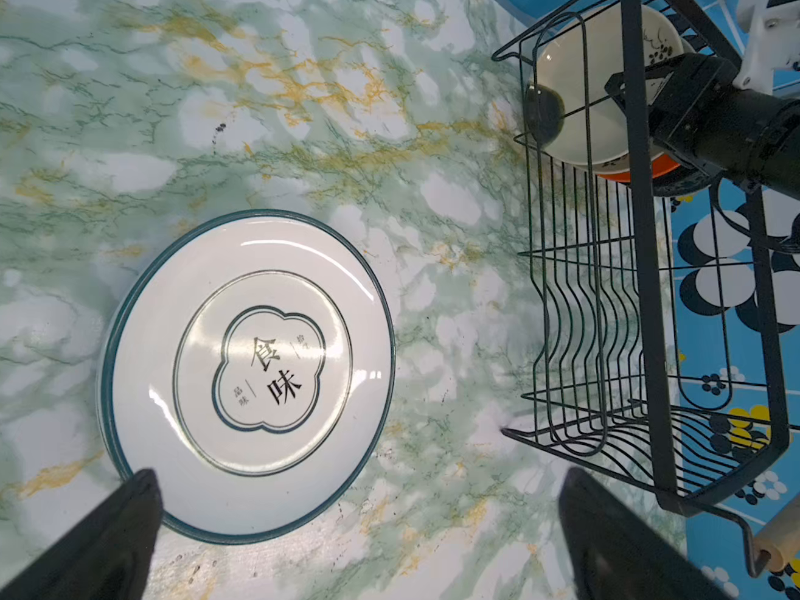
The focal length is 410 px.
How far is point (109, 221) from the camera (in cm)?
24.2
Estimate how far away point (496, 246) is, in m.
0.45
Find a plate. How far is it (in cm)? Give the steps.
Position in the image: (245, 381)
Opposite edges: (151, 265), (350, 483)
Size in pixels = √((350 − 151)² + (483 − 265)²) = 295 px
True size ≈ 18.0 cm
Distance = focal length × true size / size in pixels = 410 × 18.0 / 295 = 25.0 cm
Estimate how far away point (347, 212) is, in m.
0.34
